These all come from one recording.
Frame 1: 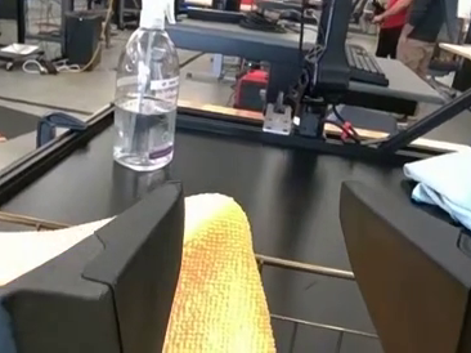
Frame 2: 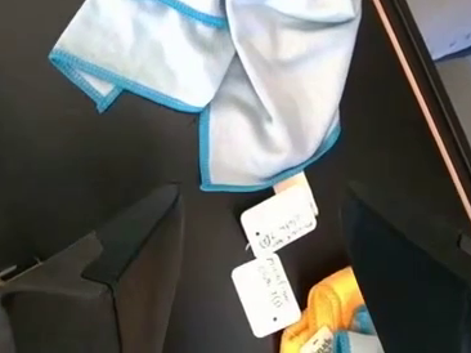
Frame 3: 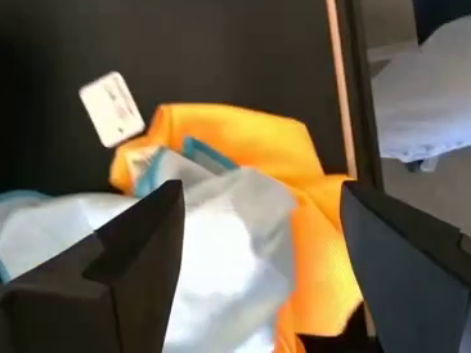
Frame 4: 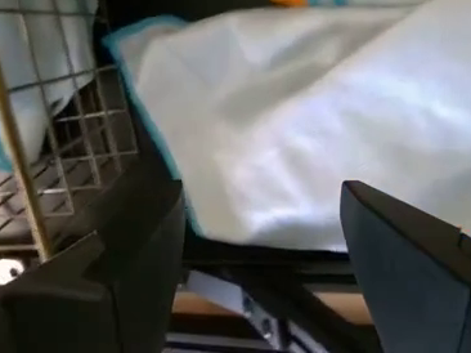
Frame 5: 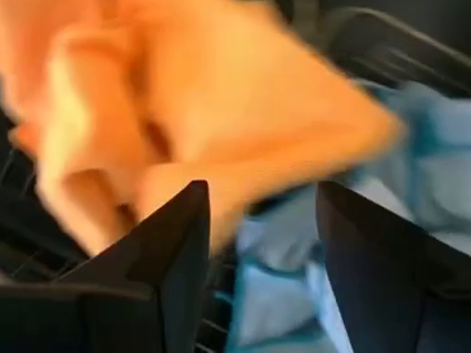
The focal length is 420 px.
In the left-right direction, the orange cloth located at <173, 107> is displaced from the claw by 4.1 centimeters left.
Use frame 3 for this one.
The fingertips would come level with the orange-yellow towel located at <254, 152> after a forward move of 18.6 centimeters.
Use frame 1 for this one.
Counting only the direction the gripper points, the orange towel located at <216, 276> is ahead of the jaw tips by 1.7 centimeters.
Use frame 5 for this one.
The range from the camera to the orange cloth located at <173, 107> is 23.8 centimeters.
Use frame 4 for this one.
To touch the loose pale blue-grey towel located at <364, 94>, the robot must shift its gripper 4.3 centimeters right, 1.1 centimeters up and 5.9 centimeters forward.
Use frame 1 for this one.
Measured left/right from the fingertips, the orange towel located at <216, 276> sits 1.3 centimeters left.
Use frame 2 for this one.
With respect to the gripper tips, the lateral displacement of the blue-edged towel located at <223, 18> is 1.3 centimeters left.
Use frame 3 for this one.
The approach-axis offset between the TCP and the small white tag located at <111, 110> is 20.7 centimeters.
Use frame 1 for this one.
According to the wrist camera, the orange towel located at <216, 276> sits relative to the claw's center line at 4.0 centimeters down.
